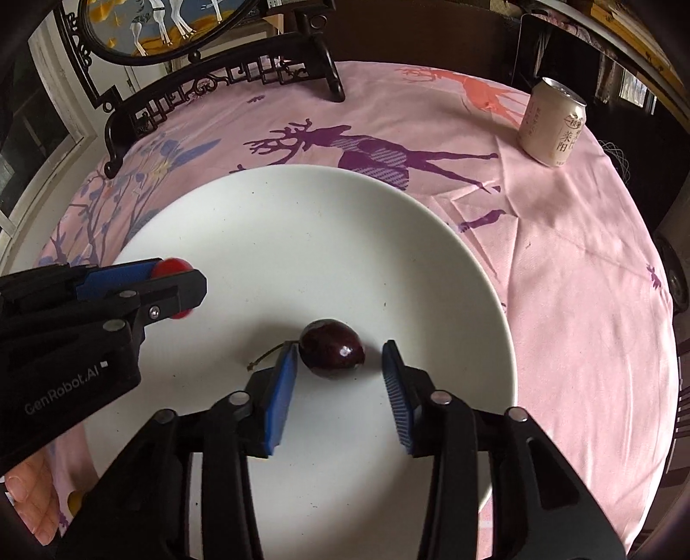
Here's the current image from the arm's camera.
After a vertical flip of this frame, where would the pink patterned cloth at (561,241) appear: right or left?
right
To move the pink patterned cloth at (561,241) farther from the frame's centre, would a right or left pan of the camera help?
left
